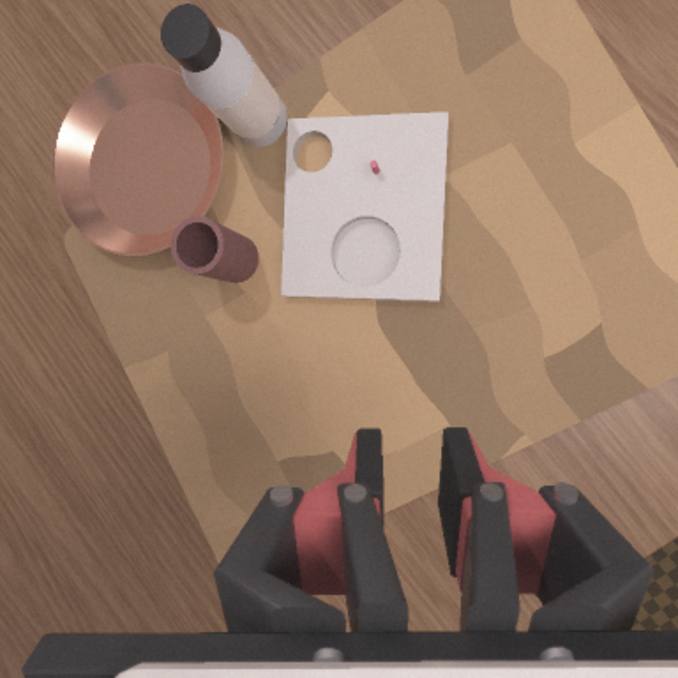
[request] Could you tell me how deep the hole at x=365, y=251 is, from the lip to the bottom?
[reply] 0.008 meters
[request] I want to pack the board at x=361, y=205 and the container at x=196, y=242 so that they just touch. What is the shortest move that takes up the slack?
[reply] 0.023 meters
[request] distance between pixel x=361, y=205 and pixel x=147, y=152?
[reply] 0.189 meters
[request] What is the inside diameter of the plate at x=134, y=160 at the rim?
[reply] 0.147 meters
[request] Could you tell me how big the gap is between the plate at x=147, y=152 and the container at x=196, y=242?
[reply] 0.014 meters
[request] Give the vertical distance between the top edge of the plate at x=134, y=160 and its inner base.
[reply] 0.016 meters
